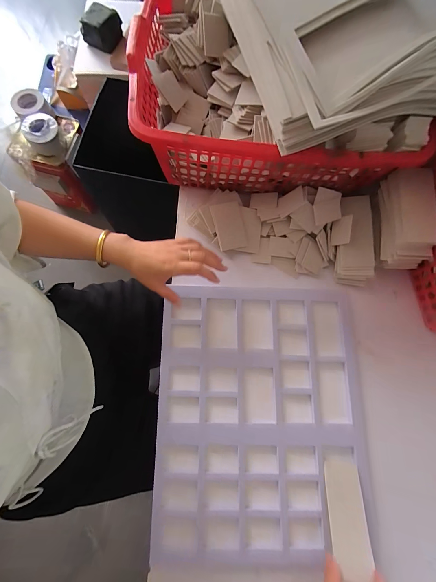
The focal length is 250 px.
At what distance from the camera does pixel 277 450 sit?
0.416m

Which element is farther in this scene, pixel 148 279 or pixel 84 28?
pixel 84 28

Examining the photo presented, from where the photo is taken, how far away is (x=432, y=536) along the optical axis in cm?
43.0

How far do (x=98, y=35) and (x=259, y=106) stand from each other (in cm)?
108.0

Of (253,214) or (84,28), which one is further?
(84,28)

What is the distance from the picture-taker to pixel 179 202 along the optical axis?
1.719 ft

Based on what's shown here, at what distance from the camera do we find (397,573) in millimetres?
394

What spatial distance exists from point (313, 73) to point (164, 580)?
28.83 inches

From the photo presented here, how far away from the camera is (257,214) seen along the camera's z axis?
19.81 inches

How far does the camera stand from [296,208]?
469 millimetres

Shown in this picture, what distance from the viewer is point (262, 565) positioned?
381mm

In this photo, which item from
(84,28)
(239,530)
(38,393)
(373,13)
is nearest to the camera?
(38,393)

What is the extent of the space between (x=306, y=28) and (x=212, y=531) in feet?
2.341

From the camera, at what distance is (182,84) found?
0.464 m

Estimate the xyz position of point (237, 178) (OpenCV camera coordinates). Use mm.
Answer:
(35, -211, 474)

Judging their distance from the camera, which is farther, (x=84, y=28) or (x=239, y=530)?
(x=84, y=28)

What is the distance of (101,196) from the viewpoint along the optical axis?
1.081m

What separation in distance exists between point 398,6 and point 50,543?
176.7cm

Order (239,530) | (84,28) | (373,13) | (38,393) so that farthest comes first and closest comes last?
1. (84,28)
2. (239,530)
3. (373,13)
4. (38,393)

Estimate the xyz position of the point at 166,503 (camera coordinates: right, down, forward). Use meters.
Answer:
(-0.081, 0.331, 0.385)

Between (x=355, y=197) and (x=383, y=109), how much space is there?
0.575ft

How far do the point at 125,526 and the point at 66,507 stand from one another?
88.9 cm

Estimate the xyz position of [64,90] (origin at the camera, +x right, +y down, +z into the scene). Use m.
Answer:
(-0.735, -0.958, 1.161)
